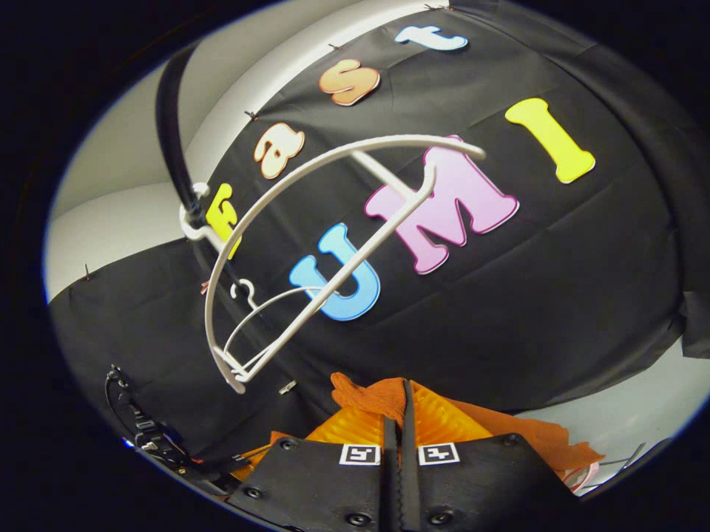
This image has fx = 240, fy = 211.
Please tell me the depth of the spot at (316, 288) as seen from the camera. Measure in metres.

That's 0.733m.

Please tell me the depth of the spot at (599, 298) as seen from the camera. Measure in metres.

That's 0.384m.

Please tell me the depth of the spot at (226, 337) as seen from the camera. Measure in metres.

That's 1.182m.

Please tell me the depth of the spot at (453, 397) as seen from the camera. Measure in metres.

That's 0.651m.

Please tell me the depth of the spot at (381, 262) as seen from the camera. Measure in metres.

That's 0.631m.

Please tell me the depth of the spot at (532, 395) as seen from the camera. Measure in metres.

That's 0.530m.

